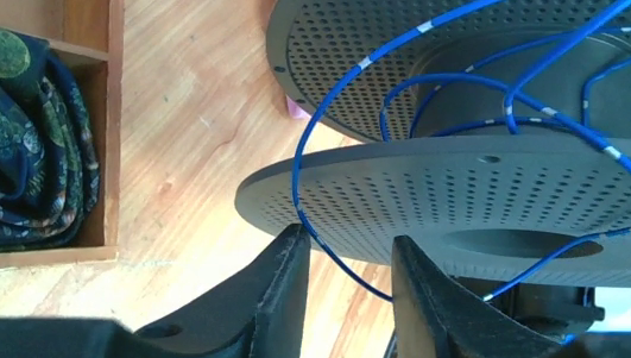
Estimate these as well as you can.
[INFO] the spot at <290, 51> camera depth: 18.9 centimetres
[INFO] the spot at <348, 174> camera depth: 12.0 centimetres
[INFO] the spot at <330, 38> camera depth: 17.6 centimetres
[INFO] the spot at <601, 87> camera depth: 15.0 centimetres
